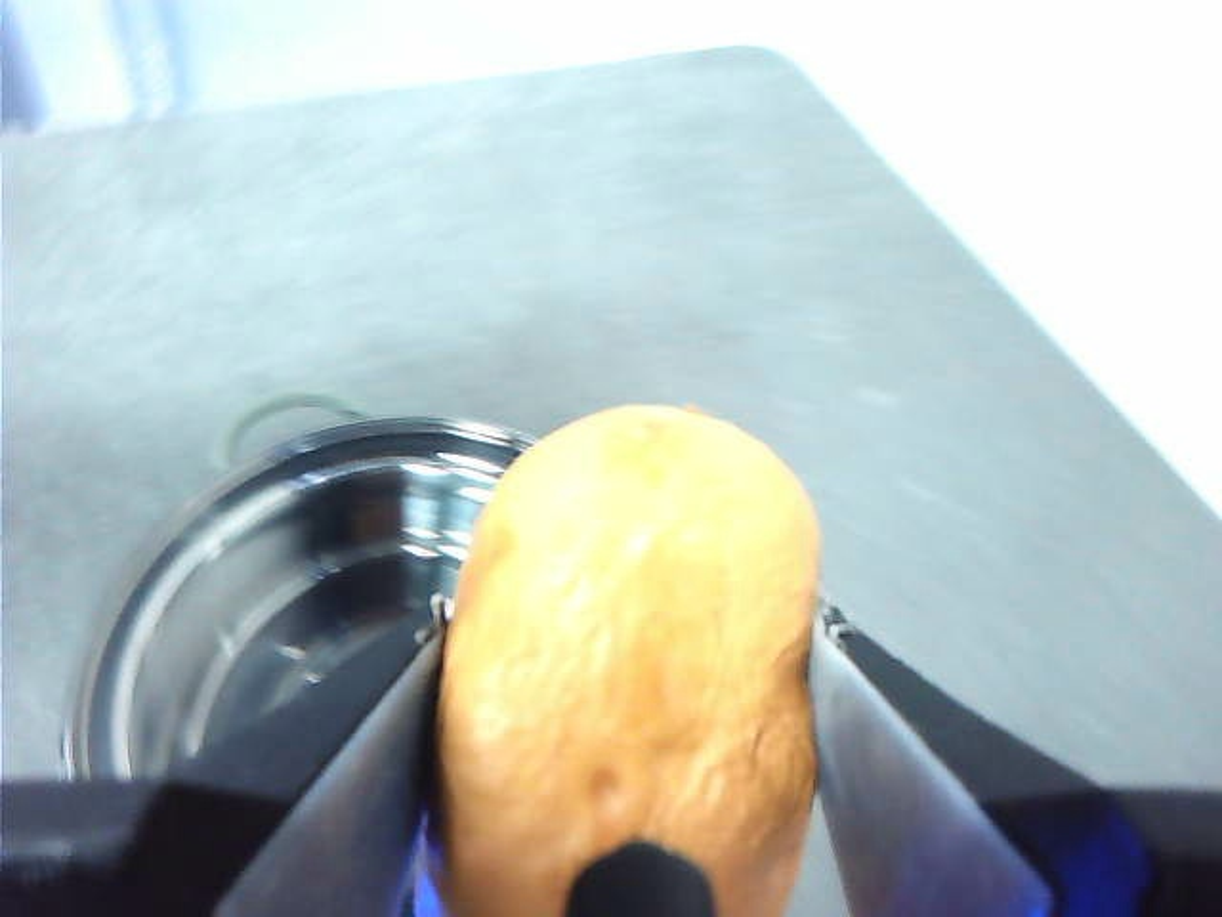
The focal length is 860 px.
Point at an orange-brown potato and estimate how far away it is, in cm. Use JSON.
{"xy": [625, 698], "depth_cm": 10.6}
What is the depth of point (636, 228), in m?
0.692
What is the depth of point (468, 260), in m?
0.637
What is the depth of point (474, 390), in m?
0.575
